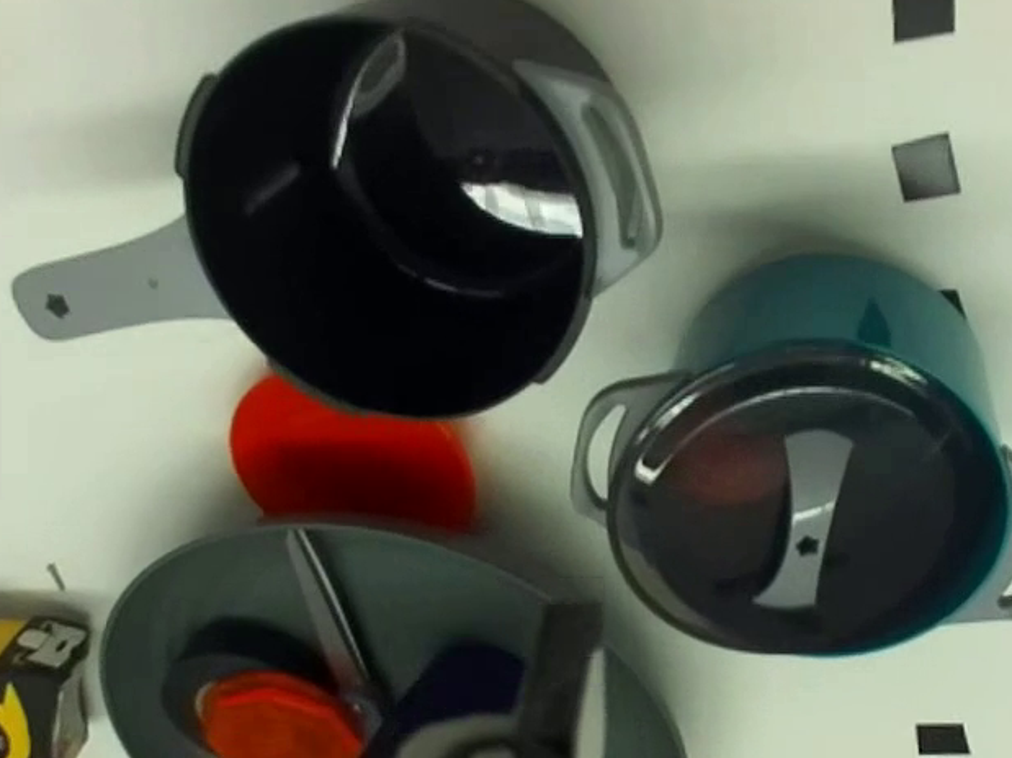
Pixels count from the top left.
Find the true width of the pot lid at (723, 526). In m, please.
0.117 m
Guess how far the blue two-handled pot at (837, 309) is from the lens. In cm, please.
34.2 cm
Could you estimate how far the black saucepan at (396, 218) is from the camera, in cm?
39.5 cm
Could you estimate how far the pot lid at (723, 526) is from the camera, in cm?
35.5 cm
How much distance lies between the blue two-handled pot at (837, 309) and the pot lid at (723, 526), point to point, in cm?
7.2 cm
